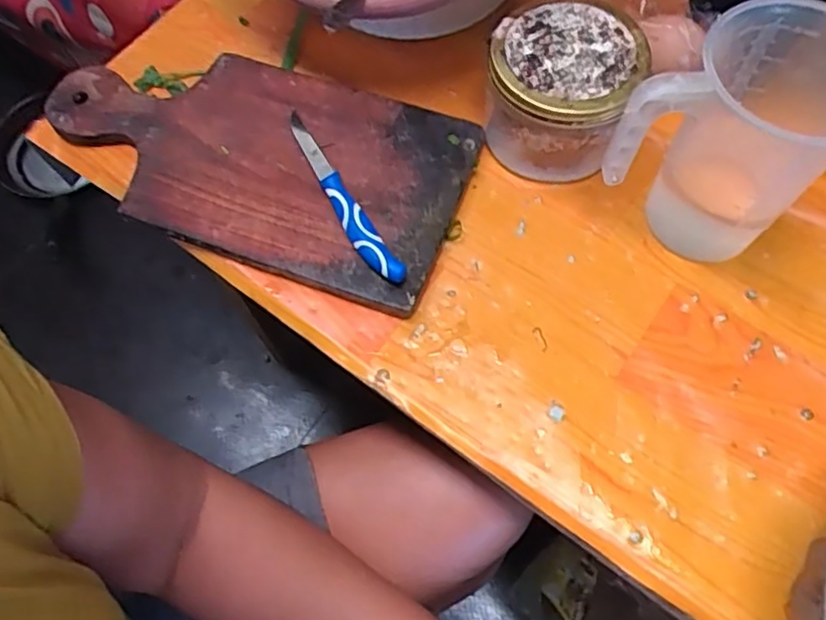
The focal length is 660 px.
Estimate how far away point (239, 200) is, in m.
0.43
